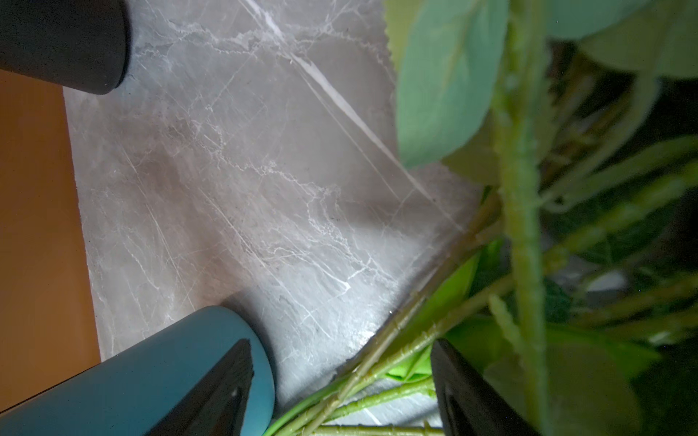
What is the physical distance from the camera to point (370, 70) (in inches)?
4.89

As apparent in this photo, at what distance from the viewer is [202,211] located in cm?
20.6

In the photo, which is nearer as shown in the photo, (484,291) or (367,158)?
(484,291)

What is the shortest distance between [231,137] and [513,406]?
19.8 cm

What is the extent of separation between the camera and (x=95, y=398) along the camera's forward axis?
0.116 m

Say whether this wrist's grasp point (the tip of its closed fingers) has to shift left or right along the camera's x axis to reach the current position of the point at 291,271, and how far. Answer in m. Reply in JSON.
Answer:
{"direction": "left", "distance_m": 0.034}

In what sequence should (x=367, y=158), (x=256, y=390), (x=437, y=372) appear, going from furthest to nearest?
(x=256, y=390), (x=367, y=158), (x=437, y=372)

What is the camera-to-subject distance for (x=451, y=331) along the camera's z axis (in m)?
0.097

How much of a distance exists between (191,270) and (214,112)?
13.2 centimetres

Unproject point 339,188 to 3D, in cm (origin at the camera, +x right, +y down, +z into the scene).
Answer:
(-0.1, -1.3, 14.0)

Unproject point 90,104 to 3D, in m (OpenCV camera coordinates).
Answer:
(-0.300, -0.121, 0.293)

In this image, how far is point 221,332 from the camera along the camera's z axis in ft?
0.550

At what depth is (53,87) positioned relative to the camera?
39.0cm

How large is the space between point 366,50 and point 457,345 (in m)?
0.131

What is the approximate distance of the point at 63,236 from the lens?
40.4cm

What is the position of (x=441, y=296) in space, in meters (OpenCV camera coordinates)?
(0.042, 0.033, 0.102)

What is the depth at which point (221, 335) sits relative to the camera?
0.544ft

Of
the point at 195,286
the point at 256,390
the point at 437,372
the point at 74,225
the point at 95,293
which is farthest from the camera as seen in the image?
the point at 74,225

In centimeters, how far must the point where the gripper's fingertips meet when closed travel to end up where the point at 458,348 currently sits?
4.4

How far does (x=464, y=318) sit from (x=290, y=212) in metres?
0.110

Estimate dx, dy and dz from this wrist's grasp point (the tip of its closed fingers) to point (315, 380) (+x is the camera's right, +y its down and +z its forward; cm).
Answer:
(-1.8, 5.5, 6.9)

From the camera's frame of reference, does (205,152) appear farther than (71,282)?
No

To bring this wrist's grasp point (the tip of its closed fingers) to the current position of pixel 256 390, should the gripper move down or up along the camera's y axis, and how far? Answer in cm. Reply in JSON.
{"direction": "down", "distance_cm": 5.9}

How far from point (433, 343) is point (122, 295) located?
378 millimetres

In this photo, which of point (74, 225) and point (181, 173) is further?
point (74, 225)

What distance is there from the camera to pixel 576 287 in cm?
9.0

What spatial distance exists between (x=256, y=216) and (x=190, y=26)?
14.8cm
